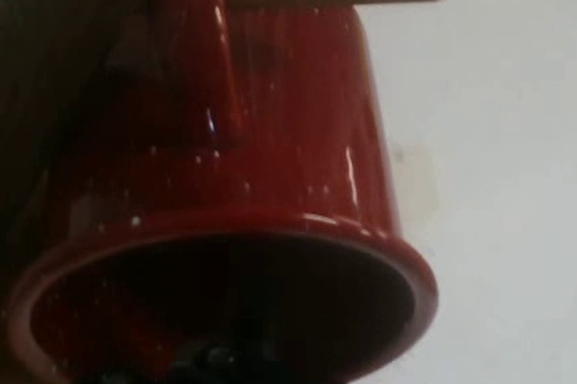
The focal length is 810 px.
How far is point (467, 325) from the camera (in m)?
0.338
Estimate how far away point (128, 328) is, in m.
0.227
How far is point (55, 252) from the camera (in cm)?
16.2
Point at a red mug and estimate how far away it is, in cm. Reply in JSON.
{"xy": [220, 173], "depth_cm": 16.3}
